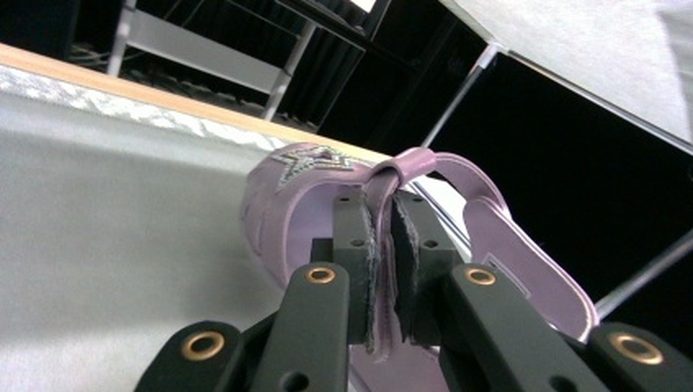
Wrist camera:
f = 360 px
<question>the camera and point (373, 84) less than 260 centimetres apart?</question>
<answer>yes</answer>
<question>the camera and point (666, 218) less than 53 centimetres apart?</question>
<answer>no</answer>
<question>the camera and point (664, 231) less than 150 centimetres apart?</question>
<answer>yes</answer>
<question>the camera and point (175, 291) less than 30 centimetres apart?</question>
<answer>yes</answer>
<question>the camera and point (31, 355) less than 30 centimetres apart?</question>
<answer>yes</answer>
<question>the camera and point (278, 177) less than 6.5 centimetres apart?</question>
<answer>no</answer>
